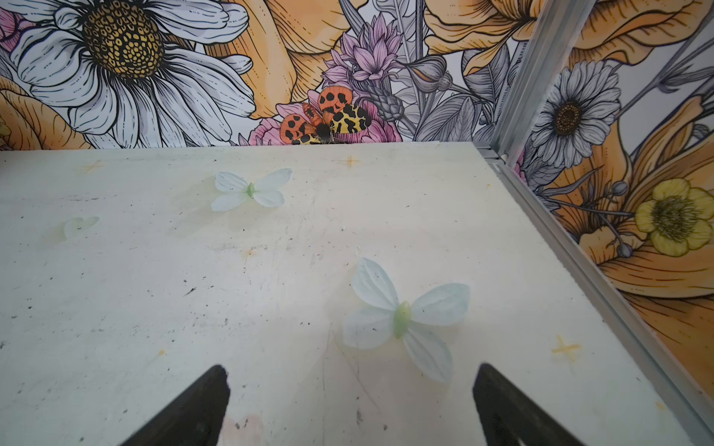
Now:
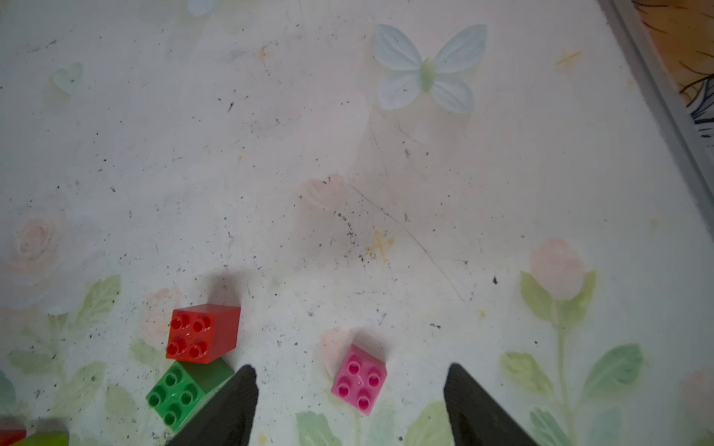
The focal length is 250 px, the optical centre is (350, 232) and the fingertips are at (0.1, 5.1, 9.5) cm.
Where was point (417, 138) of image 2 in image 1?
[376, 398]
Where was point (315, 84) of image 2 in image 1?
[283, 294]
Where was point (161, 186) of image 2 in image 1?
[53, 359]
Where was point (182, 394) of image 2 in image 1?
out of view
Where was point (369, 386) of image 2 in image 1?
out of view
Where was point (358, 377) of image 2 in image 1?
out of view
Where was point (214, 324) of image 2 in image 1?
out of view
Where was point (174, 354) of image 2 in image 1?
out of view
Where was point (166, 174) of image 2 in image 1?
[71, 345]
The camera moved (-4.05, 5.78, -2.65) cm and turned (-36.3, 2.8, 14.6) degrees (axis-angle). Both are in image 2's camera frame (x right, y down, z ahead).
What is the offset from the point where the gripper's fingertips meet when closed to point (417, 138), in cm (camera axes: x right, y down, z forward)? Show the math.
In image 1: (376, 398)
Lens distortion: small, but non-square pixels can throw off triangulation
Depth ≈ 22.4 cm
Right of the camera ≈ 6.0 cm
Down from the camera ≈ -7.9 cm
Offset = (right, down, depth) − fingertips = (6.0, -7.9, 22.4) − (0.1, 5.1, 9.5) = (5.9, -13.0, 12.9) cm
Would the fingertips close on that exact spot? no
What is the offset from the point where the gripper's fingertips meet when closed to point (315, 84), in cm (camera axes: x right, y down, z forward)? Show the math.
In image 1: (283, 294)
Lens distortion: small, but non-square pixels can throw off triangulation
Depth ≈ 23.8 cm
Right of the camera ≈ -3.3 cm
Down from the camera ≈ -13.2 cm
Offset = (right, down, depth) − fingertips = (-3.3, -13.2, 23.8) − (0.1, 5.1, 9.5) = (-3.4, -18.3, 14.3) cm
Would the fingertips close on that exact spot? no
